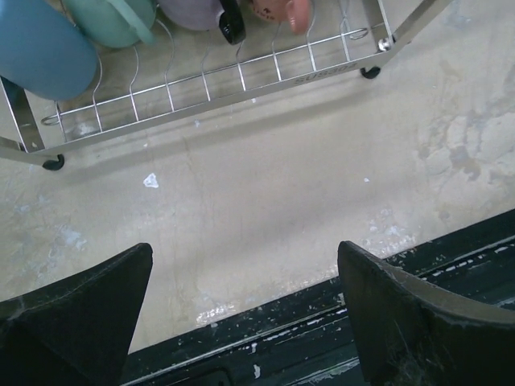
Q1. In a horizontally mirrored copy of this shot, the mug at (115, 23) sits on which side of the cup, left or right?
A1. right

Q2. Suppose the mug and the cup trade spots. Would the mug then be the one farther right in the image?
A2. yes

